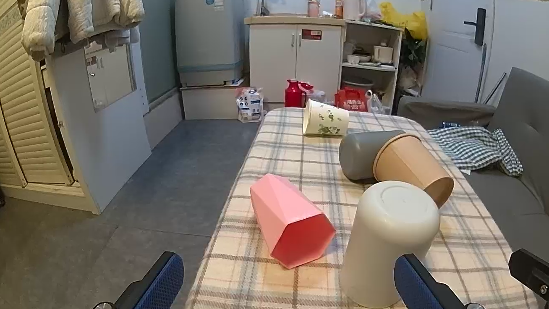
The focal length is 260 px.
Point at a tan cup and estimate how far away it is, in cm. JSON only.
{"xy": [413, 167], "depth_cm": 28.9}
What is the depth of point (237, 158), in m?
1.469
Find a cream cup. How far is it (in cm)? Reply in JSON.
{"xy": [388, 243], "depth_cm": 16.7}
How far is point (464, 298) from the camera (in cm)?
20.4
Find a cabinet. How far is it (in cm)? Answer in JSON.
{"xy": [298, 62], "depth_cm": 181.1}
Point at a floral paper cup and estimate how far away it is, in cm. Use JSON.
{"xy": [325, 123], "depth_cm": 47.9}
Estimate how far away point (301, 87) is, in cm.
162.5
